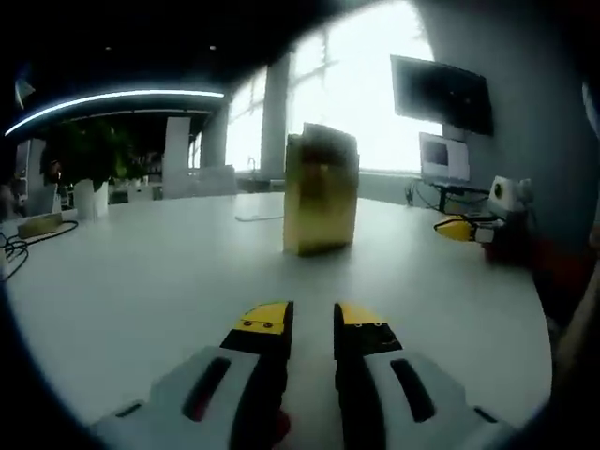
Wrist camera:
Q: How far into the scene is the dark monitor located at (440,92), counting from the camera? Give it in inches. No need to be exact.
A: around 27 inches
Q: Which lies at the greater depth: the mask box located at (320,193) or point (171,226)?
A: point (171,226)
Q: Looking at this photo, what's the depth of the small screen located at (445,157)? Give it in inches. No need to be exact.
A: around 31 inches
Q: For this image, determine the depth of the white table located at (141,280). Give it in inches. No need to be exact.
A: around 6 inches
Q: Depth of point (297,112) from the viewer? Give it in inches. No need to be exact.
A: around 85 inches
